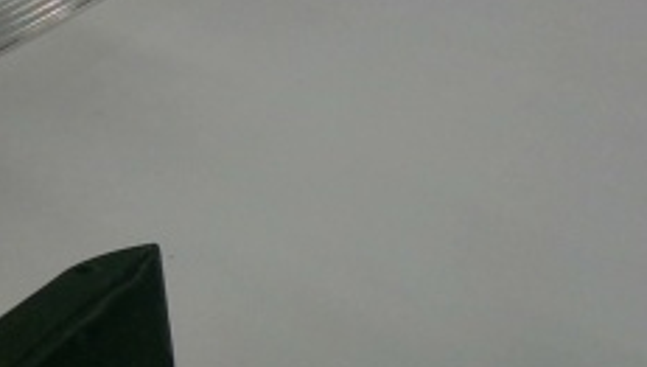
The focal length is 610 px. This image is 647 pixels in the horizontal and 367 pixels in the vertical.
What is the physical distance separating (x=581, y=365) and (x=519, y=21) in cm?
19.1

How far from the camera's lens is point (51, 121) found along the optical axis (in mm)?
292

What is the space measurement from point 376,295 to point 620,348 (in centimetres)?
7.7

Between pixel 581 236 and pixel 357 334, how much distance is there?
84mm

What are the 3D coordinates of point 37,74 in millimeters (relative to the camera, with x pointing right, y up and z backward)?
(-137, 52, -322)

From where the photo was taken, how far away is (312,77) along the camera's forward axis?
0.29m

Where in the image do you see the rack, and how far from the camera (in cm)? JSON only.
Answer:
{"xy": [1, 4], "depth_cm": 37.8}

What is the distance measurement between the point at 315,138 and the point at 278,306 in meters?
0.08

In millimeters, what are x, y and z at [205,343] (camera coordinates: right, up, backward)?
(-36, -50, -195)

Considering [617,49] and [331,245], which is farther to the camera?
[617,49]

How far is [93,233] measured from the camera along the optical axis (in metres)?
0.24

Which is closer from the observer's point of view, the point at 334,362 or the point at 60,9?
the point at 334,362

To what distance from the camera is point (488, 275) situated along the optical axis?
0.20 m

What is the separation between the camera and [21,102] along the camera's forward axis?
12.07 inches

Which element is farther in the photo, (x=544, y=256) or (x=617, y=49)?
(x=617, y=49)

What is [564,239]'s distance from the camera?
0.655 feet

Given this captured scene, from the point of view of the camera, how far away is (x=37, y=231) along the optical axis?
24.3 cm

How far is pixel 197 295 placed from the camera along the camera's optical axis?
20.9 cm
